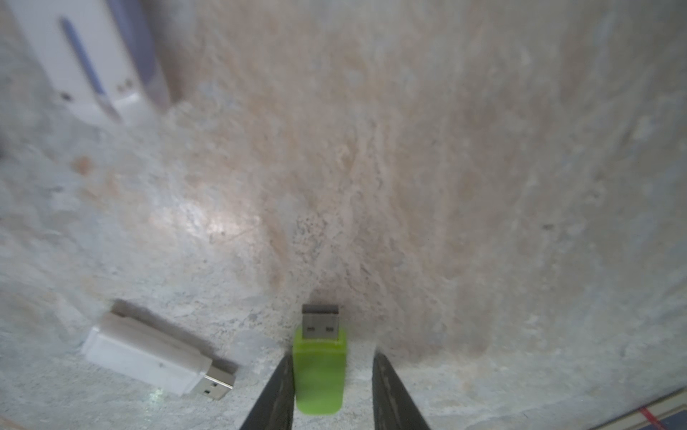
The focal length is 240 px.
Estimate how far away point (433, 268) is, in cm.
8.0
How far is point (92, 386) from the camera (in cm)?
10.5
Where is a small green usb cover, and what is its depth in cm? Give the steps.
Position in the image: (320, 338)
Opposite edges: (293, 359), (345, 359)
Span in the image = 345 - 293 = 52 px
Actual span ≈ 1.8 cm
Depth = focal length × actual span / span in the image = 240 × 1.8 / 52 = 8.3 cm
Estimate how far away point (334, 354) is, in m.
0.082
